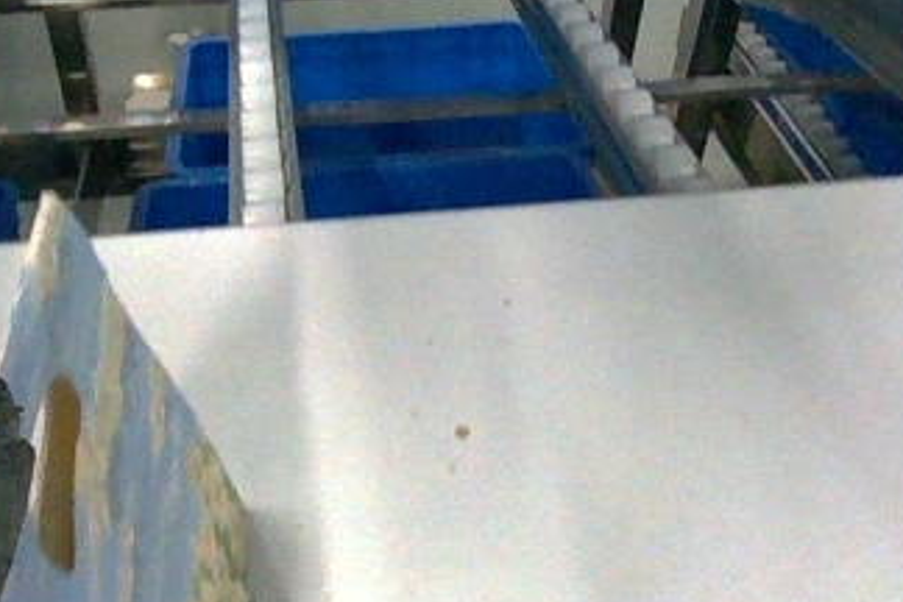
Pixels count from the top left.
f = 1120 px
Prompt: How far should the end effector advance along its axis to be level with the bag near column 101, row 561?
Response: 0.084m forward.

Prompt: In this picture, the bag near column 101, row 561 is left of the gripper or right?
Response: Confirmed: left.

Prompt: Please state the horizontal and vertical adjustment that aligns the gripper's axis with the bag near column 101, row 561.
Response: It's 0.071m left and 0.118m down.

